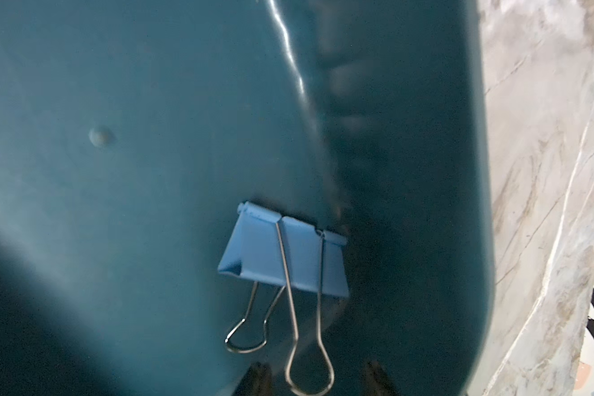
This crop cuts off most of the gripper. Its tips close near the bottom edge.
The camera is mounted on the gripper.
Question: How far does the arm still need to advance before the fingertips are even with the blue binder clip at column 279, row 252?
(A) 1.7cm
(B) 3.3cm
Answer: (B)

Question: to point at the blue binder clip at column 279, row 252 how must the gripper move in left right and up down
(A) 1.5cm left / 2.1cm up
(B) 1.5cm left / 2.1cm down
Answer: (A)

